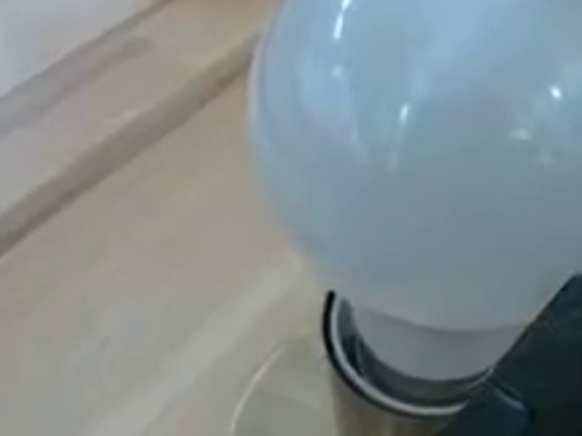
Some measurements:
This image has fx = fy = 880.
With the surface at x=521, y=340 as zero, what's the depth of the surface at x=478, y=133? I need it in mm. -> About 25 mm further away.
What distance is the surface at x=74, y=388 from the camera at? I need it in mm. -> Around 246 mm.
what depth is the surface at x=117, y=367 at
I need it in mm. -> Approximately 249 mm.
Which is nearer to us in this shot, the surface at x=154, y=426 or the surface at x=127, y=160? -> Should be the surface at x=154, y=426.
What's the depth of the surface at x=276, y=278 in this frame? I need it in mm. -> About 261 mm from the camera.
